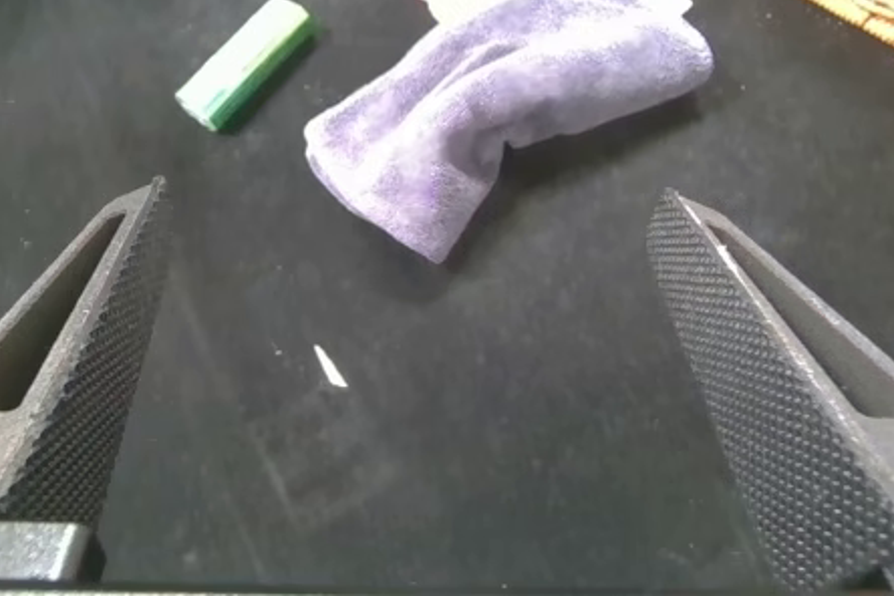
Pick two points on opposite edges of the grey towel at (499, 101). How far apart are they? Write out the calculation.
Real span ≈ 15.9 cm
Endpoints: (347, 206), (646, 2)
Span in pixels = √((646 − 347)² + (206 − 2)²) = 362 px
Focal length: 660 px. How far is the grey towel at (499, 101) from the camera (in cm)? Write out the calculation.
Depth = focal length × real span / span in pixels = 660 × 15.9 / 362 = 29.0 cm
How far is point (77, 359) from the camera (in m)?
0.08
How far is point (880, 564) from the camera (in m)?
0.07
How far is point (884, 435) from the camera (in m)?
0.07
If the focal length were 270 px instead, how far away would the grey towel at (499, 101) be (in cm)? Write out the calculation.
Depth = focal length × real span / span in pixels = 270 × 15.9 / 362 = 11.9 cm
